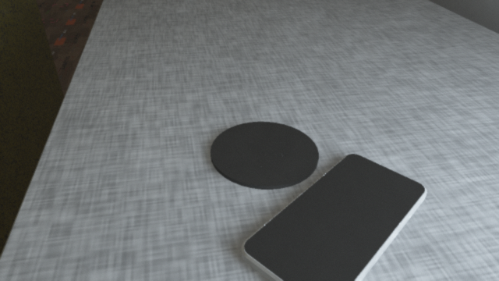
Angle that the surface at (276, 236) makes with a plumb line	90 degrees
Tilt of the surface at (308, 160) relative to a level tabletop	0 degrees
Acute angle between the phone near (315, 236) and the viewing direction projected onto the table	41 degrees
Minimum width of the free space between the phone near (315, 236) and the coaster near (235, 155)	1.1 cm
